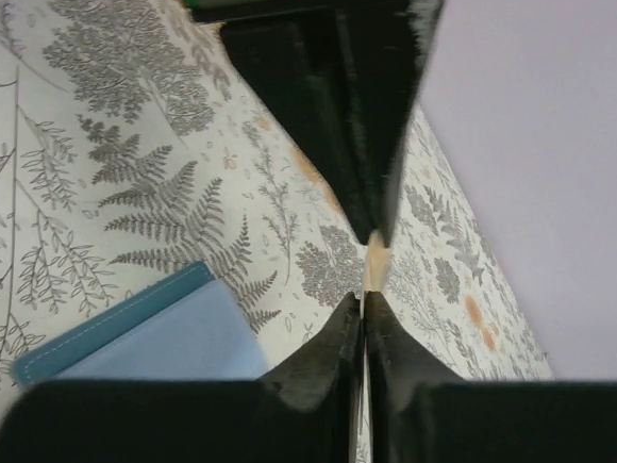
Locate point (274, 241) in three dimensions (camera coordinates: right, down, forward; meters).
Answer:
(-0.023, 0.007, 0.330)

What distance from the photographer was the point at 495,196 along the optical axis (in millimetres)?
672

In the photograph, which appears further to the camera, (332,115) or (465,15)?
(465,15)

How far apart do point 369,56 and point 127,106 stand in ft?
0.708

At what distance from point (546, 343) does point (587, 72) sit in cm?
40.0

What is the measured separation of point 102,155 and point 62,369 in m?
0.117

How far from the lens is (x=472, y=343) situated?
502 mm

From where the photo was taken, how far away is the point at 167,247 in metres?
0.263

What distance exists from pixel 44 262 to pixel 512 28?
2.070ft

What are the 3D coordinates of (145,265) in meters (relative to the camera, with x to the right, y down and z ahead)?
(-0.083, 0.018, 0.248)

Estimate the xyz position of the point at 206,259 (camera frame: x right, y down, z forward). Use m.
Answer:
(-0.059, 0.016, 0.279)

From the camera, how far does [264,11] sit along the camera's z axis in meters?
0.110

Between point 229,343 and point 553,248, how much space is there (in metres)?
0.561

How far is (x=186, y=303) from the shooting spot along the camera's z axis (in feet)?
0.786

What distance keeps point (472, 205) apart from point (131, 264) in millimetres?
572

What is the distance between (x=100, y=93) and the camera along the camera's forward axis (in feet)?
0.901

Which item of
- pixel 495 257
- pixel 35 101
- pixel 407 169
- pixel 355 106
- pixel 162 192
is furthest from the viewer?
pixel 495 257

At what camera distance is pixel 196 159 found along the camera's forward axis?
30.7cm

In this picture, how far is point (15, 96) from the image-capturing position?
0.238 meters

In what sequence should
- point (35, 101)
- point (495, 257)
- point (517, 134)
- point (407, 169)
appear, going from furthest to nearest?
point (495, 257)
point (517, 134)
point (407, 169)
point (35, 101)

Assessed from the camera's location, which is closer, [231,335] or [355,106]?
[355,106]

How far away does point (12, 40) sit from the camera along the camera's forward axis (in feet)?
0.818
